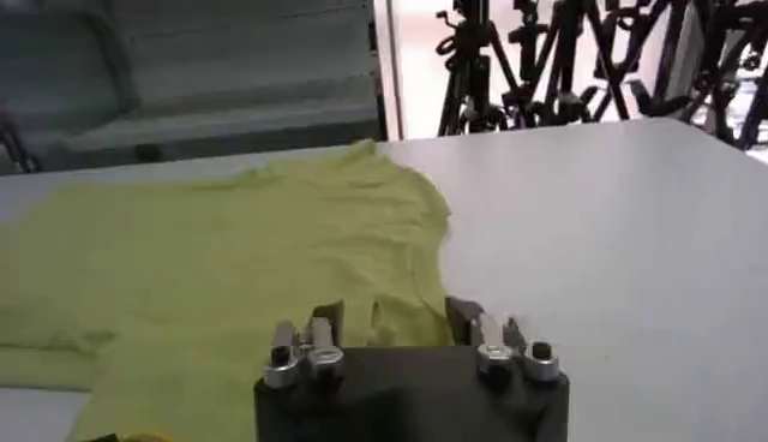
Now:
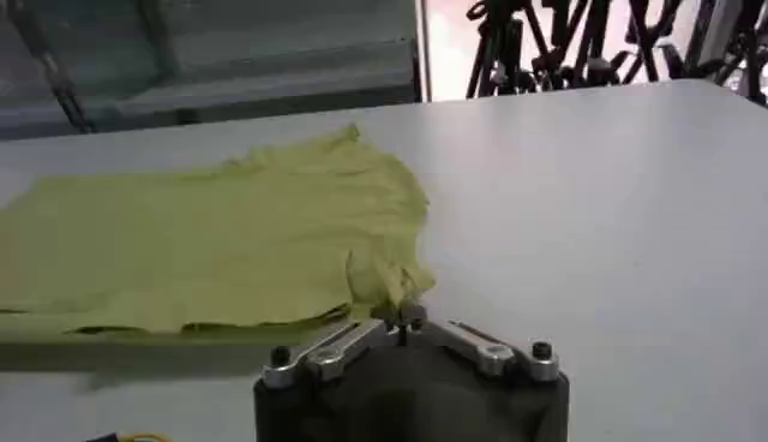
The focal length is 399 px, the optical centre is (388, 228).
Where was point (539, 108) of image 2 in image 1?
[502, 148]
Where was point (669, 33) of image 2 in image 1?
[635, 69]
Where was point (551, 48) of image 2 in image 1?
[520, 83]
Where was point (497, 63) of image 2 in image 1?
[467, 97]
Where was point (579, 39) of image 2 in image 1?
[547, 74]
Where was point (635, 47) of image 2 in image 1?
[603, 82]
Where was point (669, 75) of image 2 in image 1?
[638, 109]
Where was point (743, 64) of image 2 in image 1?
[708, 99]
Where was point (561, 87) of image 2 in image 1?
[533, 121]
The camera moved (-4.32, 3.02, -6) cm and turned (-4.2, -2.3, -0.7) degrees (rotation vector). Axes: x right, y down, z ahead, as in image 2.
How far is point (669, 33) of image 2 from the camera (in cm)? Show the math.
Same point in image 1: (635, 69)
Lens distortion: small
Without the rotation = (635, 69) rotated by (4.2, 2.3, 0.7) degrees = (669, 32)
Parallax in y = 32 - 33 = -1 px, too small to triangulate
Estimated depth: about 119.0 cm
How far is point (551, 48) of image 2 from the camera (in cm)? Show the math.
Same point in image 1: (520, 83)
Lens distortion: small
Without the rotation = (520, 83) rotated by (4.2, 2.3, 0.7) degrees = (544, 48)
Parallax in x = 544 - 551 = -7 px, too small to triangulate
Estimated depth: about 112.9 cm
